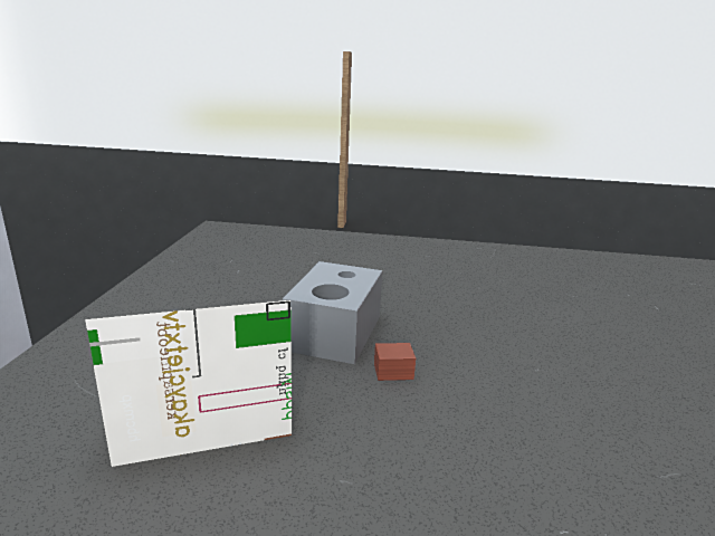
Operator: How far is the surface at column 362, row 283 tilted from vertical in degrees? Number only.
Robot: 90
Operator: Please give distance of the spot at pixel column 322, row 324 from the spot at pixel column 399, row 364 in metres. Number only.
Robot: 0.061
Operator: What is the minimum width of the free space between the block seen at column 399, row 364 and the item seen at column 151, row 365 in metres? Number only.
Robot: 0.066
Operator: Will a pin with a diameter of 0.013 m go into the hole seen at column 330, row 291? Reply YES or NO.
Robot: YES
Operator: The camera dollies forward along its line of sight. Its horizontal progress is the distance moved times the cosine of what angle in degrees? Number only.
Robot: 22
